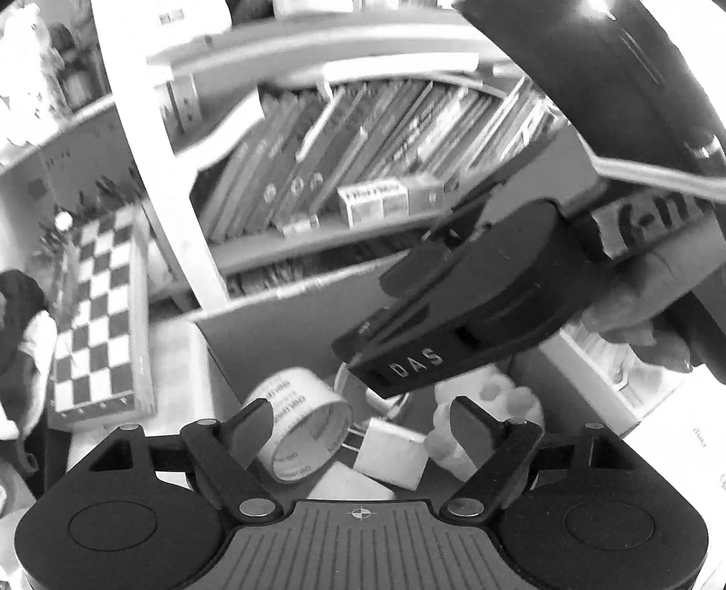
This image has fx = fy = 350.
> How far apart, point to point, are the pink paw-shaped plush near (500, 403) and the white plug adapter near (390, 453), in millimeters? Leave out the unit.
85
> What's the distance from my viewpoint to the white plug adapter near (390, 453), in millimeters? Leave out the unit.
234
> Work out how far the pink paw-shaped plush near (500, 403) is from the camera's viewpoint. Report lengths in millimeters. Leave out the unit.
219
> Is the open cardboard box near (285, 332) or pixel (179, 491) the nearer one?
pixel (179, 491)
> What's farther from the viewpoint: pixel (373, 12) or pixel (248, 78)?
pixel (248, 78)
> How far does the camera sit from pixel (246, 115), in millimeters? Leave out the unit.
365
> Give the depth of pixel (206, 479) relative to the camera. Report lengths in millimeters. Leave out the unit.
68
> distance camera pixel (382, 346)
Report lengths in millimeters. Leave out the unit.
118
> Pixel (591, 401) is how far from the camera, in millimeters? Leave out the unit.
180
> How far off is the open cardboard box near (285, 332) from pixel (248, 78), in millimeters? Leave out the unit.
475
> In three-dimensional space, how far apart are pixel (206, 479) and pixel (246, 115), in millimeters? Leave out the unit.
404
